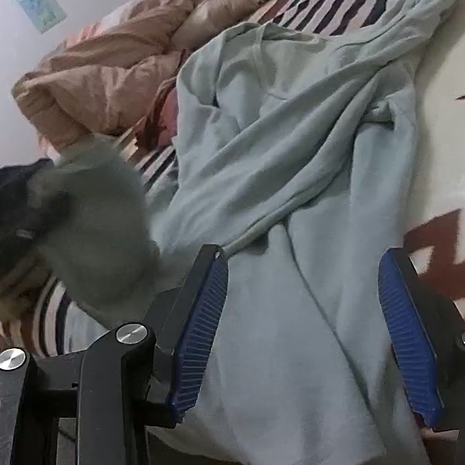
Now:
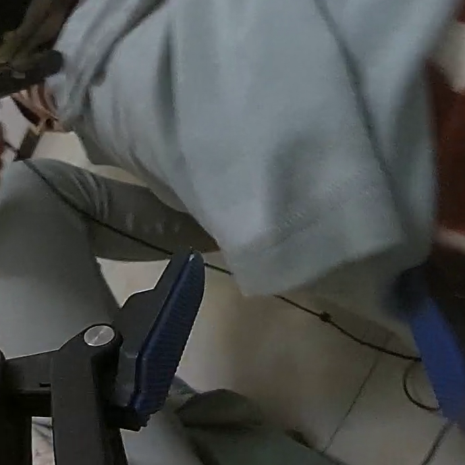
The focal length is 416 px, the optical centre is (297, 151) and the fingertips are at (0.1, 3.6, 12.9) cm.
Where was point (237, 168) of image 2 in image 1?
[272, 424]
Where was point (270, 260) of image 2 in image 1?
out of view
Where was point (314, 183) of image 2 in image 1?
[328, 430]
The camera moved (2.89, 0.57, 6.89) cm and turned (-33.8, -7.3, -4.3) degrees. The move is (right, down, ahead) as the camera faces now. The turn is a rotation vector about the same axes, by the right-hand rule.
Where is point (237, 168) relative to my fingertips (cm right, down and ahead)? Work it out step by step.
In image 1: (272, 424)
Lens distortion: too large to triangulate
Depth by eye ~ 12.9 cm
Right of the camera = (x - centre x) * depth / focal length = (237 - 297) * 12.9 / 416 = -1.9 cm
Down from the camera = (y - centre y) * depth / focal length = (168 - 151) * 12.9 / 416 = 0.5 cm
Offset = (right, down, depth) - fingertips = (-1.9, 0.5, 12.9) - (0.1, 3.6, 12.9) = (-2.0, -3.1, 0.0) cm
Between the fingers? no
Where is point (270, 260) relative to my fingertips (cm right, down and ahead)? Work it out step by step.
In image 1: out of view, so can't triangulate
Depth by eye ~ 11.4 cm
Right of the camera = (x - centre x) * depth / focal length = (270 - 297) * 11.4 / 416 = -0.7 cm
Down from the camera = (y - centre y) * depth / focal length = (260 - 151) * 11.4 / 416 = 3.0 cm
Offset = (right, down, depth) - fingertips = (-0.7, 3.0, 11.4) - (0.1, 3.6, 12.9) = (-0.8, -0.6, -1.5) cm
Between the fingers? yes
